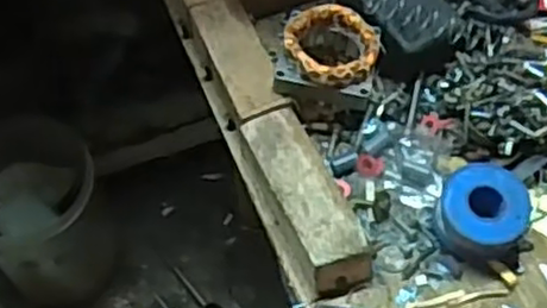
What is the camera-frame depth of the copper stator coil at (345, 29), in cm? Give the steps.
Edges: (283, 45), (381, 45)
True span parallel to the image plane ~ 6.9 cm
Span in pixels = 381 - 283 = 98 px
Focal length ~ 790 px
Depth = focal length * true span / span in pixels = 790 * 6.9 / 98 = 55.6 cm
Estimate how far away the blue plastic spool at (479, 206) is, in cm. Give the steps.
Edges: (483, 163), (483, 260)
True span parallel to the image plane ~ 6.3 cm
Span in pixels = 260 - 163 = 97 px
Depth = focal length * true span / span in pixels = 790 * 6.3 / 97 = 51.3 cm
